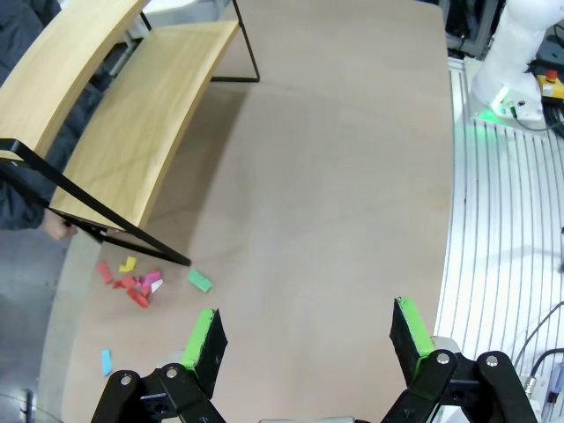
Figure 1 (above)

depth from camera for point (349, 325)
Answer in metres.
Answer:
0.438 metres, roughly.
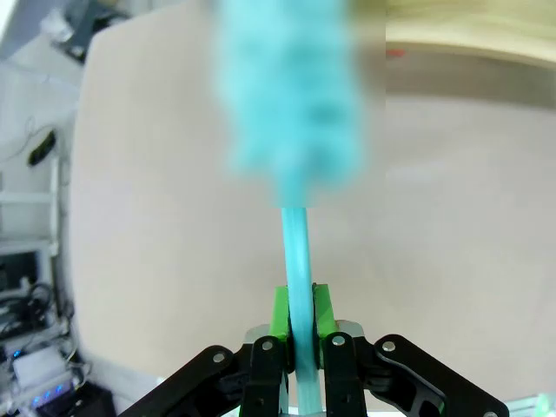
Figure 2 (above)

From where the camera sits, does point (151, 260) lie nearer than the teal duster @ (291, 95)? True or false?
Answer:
False.
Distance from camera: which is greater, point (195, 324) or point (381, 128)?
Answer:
That would be point (195, 324).
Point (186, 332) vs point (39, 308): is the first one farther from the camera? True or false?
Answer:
False.
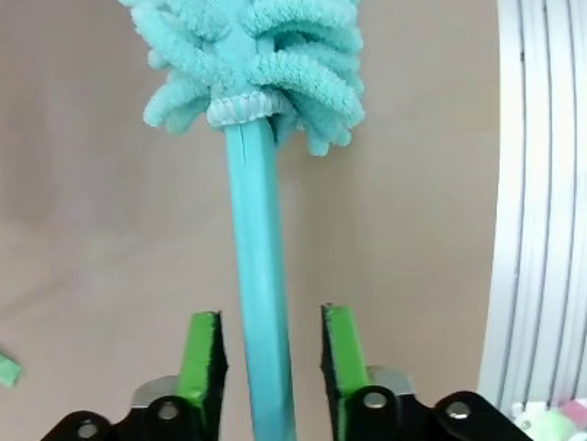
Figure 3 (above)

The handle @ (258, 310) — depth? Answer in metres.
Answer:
The handle @ (258, 310) sits about 0.131 metres away.
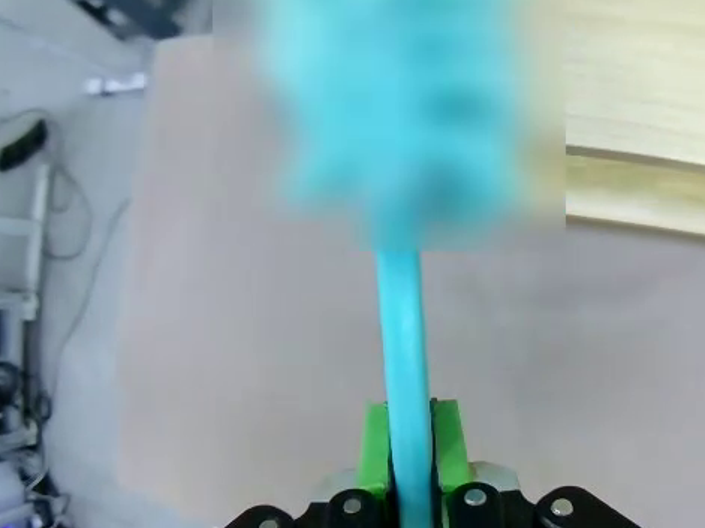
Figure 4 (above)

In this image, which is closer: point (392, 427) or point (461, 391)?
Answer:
Point (392, 427) is closer.
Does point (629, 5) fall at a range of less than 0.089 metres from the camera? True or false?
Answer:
False.
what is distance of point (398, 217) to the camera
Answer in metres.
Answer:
Roughly 0.113 metres.
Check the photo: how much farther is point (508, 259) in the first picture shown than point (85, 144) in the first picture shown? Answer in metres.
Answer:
0.120 metres.
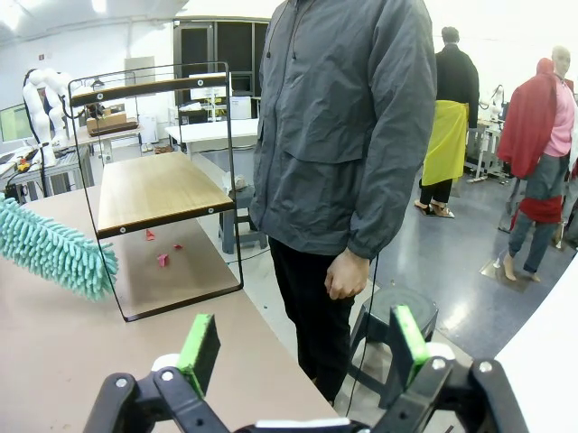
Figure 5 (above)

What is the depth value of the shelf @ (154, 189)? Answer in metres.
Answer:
Depth: 0.525 metres.
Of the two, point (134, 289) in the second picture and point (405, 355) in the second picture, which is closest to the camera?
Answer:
The nearer one is point (405, 355) in the second picture.
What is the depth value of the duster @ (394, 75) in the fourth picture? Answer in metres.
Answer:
Around 0.105 metres.
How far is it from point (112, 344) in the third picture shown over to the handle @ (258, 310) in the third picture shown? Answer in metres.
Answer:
They're about 0.274 metres apart.
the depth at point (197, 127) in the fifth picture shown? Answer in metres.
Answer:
Point (197, 127) in the fifth picture shown sits about 2.207 metres away.
